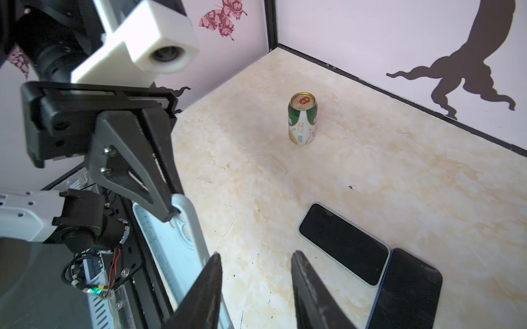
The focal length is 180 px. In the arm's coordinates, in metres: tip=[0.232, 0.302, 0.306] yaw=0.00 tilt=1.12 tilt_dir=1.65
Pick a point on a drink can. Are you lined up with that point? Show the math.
Drink can: pixel (303, 118)
Spot straight below the gripper: (283, 295)
Gap right in the image ≈ 0.070 m
Gap up in the image ≈ 0.291 m
Image right, in the arm's axes = (cos(yaw), sin(yaw)) = (cos(0.00), sin(0.00)) = (1.000, 0.000)
Image up, in the arm's axes = (-sin(yaw), cos(yaw)) = (0.000, 1.000)
Move = gap right × image right + gap up × image up = 0.070 × (1.000, 0.000) + 0.291 × (0.000, 1.000) = (0.070, 0.291) m
New position = tip + move = (0.232, 0.302) + (0.070, 0.291) = (0.302, 0.593) m
Distance to move = √(0.070² + 0.291²) = 0.299 m
Lined up (within 0.02 m)? 0.299 ≥ 0.02, so no
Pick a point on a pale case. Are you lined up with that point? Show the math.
Pale case: pixel (343, 244)
Spot straight below the gripper: (283, 295)
Gap right in the image ≈ 0.117 m
Gap up in the image ≈ 0.072 m
Image right, in the arm's axes = (cos(yaw), sin(yaw)) = (cos(0.00), sin(0.00)) = (1.000, 0.000)
Image up, in the arm's axes = (-sin(yaw), cos(yaw)) = (0.000, 1.000)
Move = gap right × image right + gap up × image up = 0.117 × (1.000, 0.000) + 0.072 × (0.000, 1.000) = (0.117, 0.072) m
New position = tip + move = (0.232, 0.302) + (0.117, 0.072) = (0.349, 0.374) m
Distance to move = √(0.117² + 0.072²) = 0.137 m
Lined up (within 0.02 m)? 0.137 ≥ 0.02, so no
